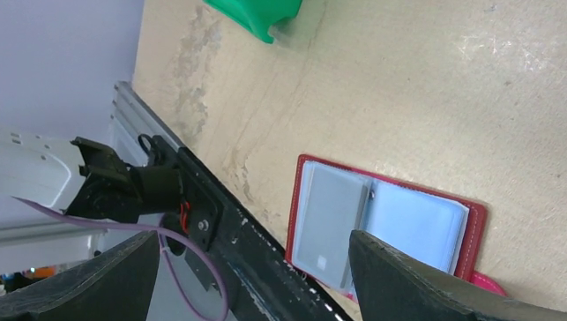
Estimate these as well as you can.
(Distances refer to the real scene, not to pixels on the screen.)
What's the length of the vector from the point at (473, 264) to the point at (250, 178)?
About 22.9 cm.
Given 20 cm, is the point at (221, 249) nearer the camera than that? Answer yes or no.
No.
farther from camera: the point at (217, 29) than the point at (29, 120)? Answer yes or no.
No.
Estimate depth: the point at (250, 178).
About 40.4 cm.
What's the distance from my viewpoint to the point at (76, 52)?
About 61.6 cm.
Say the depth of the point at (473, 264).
About 23.5 cm.
